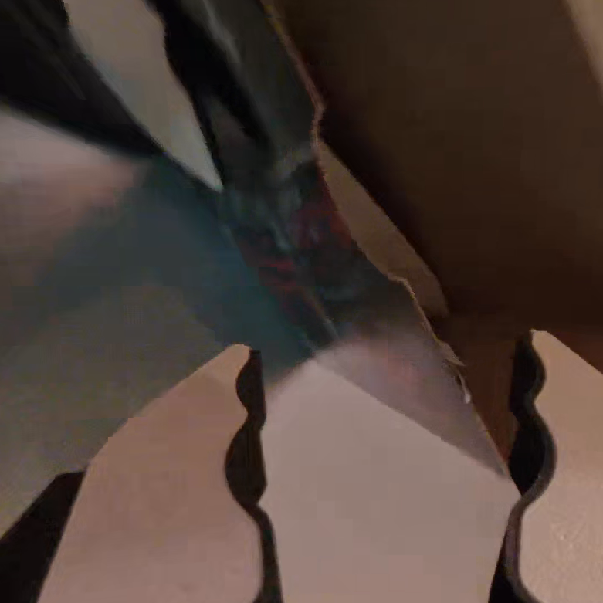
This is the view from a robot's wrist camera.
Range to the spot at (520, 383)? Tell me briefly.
Roughly 11.7 centimeters.

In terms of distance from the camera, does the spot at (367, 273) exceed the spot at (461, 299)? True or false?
False.

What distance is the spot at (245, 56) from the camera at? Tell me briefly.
Around 17.8 centimeters.

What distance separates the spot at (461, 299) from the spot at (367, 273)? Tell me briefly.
Looks like 5.9 centimeters.

